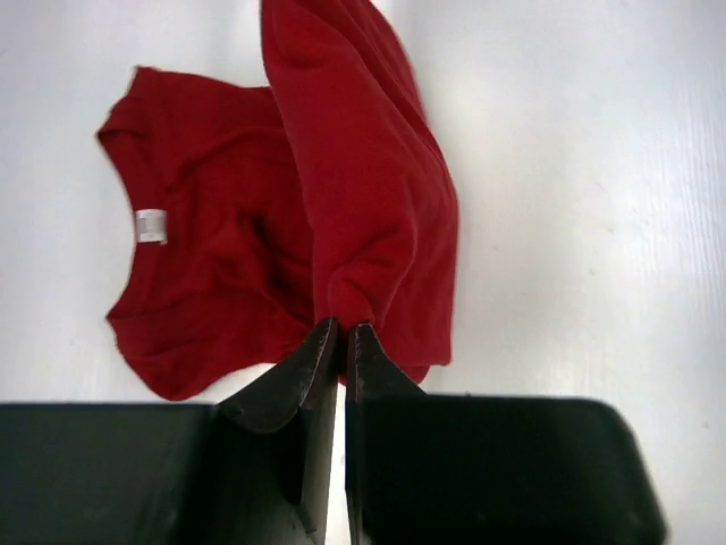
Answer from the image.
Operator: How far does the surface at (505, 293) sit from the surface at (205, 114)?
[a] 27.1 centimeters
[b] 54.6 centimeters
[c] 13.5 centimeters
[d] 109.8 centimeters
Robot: a
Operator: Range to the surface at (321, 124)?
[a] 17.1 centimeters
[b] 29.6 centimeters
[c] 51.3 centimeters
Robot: a
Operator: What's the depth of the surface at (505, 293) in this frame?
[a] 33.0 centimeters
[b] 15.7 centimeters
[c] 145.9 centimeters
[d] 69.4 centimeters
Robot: a
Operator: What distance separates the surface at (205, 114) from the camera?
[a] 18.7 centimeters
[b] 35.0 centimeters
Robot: b
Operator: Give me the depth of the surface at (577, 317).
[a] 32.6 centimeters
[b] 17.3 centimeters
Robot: a
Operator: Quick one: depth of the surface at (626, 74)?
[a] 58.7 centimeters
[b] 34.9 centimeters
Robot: b
